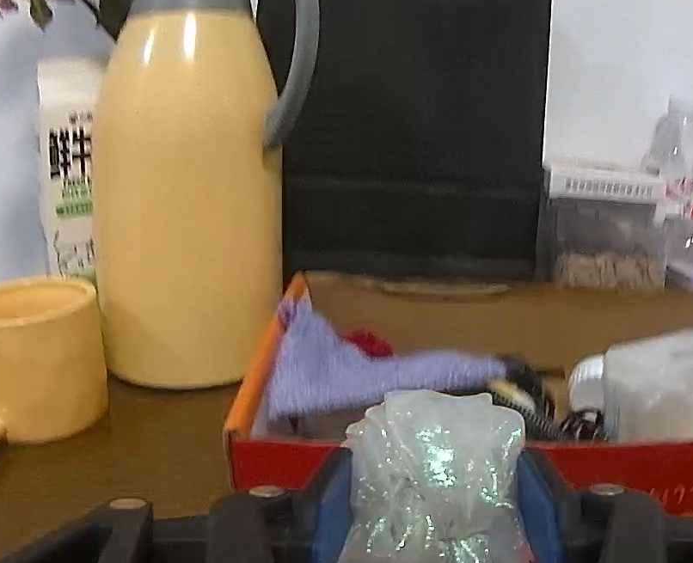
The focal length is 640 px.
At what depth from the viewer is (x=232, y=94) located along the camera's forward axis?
15.42 inches

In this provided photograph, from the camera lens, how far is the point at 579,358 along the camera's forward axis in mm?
441

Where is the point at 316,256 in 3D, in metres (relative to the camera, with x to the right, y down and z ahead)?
(-0.026, -0.022, 0.557)

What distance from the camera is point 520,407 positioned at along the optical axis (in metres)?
0.279

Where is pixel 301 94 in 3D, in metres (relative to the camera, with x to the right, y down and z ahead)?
(-0.030, -0.118, 0.395)

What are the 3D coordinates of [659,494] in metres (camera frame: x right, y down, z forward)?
(0.120, 0.084, 0.219)

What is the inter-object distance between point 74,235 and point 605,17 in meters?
0.544

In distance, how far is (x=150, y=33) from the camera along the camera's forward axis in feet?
1.260

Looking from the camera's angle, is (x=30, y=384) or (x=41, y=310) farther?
(x=41, y=310)

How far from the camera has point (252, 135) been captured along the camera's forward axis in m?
0.403

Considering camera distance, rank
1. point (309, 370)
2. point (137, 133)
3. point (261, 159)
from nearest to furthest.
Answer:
point (309, 370)
point (137, 133)
point (261, 159)

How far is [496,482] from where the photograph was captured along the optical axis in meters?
0.132

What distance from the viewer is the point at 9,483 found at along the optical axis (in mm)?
303

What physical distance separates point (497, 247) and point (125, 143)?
313 millimetres

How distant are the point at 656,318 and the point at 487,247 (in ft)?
0.525

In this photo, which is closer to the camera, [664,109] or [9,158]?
[664,109]

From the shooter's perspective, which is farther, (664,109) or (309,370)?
(664,109)

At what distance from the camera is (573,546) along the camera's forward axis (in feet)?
0.306

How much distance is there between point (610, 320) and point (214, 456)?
0.939 feet

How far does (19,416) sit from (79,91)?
0.282m

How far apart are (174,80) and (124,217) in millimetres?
92

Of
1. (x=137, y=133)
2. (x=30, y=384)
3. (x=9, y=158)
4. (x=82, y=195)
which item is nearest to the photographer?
(x=30, y=384)

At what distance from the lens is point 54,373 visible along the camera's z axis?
343 mm
